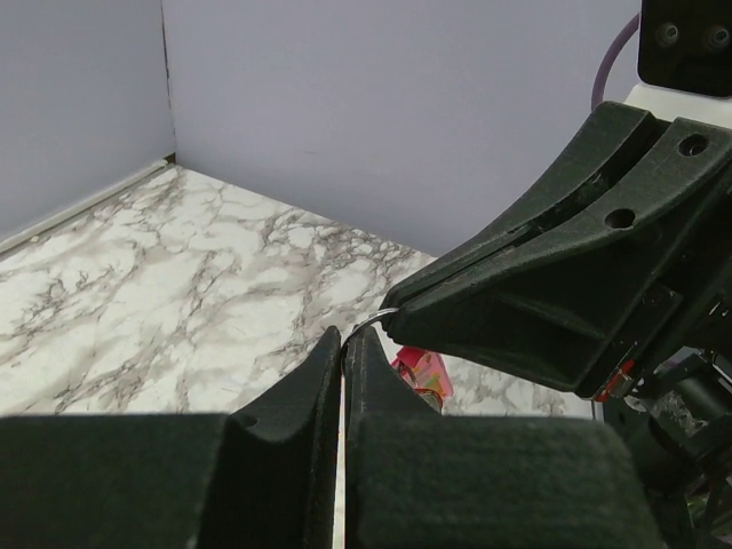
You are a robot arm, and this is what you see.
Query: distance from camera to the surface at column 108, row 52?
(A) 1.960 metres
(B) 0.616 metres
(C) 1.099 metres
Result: (B) 0.616 metres
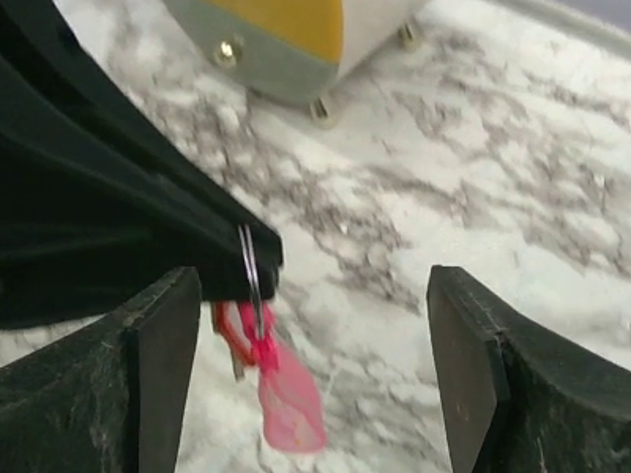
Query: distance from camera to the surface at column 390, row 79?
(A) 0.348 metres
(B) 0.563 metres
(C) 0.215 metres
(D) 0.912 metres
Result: (B) 0.563 metres
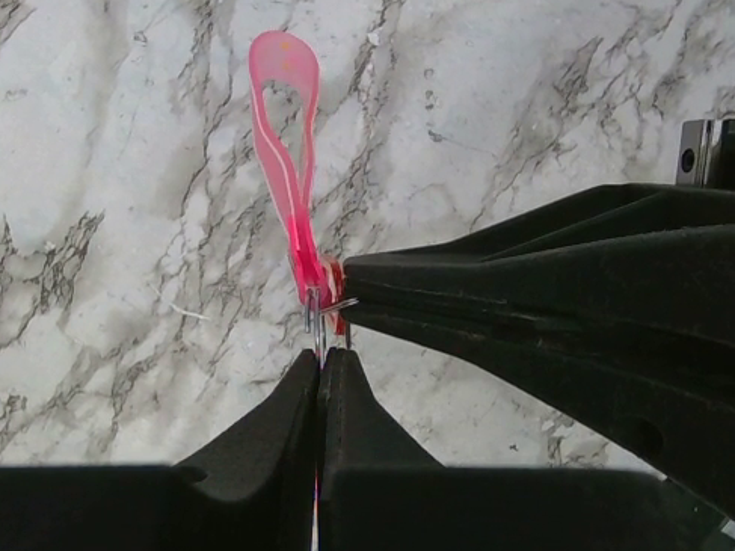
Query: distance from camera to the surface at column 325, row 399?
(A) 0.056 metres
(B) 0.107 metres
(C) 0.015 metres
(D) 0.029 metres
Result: (B) 0.107 metres
